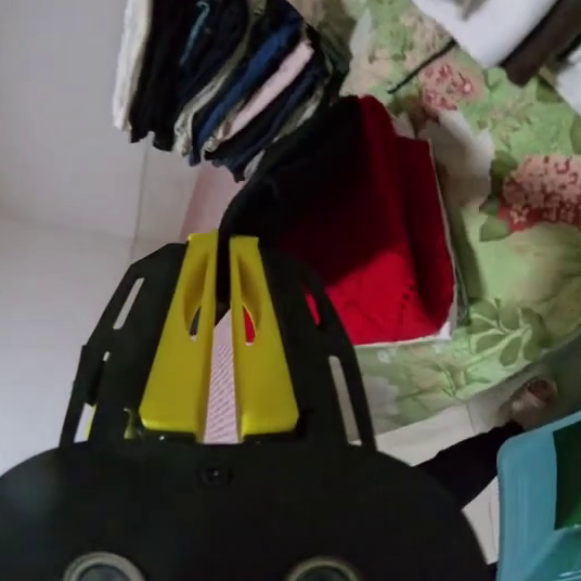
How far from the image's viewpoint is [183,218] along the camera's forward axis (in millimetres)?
1996

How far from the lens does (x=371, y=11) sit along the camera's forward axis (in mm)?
316

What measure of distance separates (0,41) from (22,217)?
4.577 feet

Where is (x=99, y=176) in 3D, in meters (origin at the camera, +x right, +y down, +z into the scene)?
(-1.186, -0.693, 1.564)

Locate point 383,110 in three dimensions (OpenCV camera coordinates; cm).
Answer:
(8.6, -14.8, 23.0)

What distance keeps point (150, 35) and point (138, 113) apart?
0.453 ft

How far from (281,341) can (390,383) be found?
0.27m

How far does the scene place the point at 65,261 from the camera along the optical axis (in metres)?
1.76

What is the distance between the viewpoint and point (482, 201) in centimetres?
21.2

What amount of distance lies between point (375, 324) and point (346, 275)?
42 millimetres

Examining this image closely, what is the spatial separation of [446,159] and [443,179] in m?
0.02

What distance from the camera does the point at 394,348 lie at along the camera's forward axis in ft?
0.97

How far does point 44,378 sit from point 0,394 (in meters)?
0.29

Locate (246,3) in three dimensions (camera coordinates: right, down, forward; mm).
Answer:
(-39, -388, 298)

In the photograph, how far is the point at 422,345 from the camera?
0.27 meters

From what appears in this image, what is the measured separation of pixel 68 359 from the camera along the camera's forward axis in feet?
4.90

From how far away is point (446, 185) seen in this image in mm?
240

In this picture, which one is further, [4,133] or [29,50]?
[4,133]

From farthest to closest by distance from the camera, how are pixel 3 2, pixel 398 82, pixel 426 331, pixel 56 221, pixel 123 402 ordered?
pixel 56 221 → pixel 3 2 → pixel 398 82 → pixel 426 331 → pixel 123 402

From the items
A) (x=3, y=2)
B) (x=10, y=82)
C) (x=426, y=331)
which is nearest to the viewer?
(x=426, y=331)

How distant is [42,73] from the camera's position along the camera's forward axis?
932 millimetres

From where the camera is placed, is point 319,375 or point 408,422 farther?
point 408,422

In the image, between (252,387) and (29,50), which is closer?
(252,387)
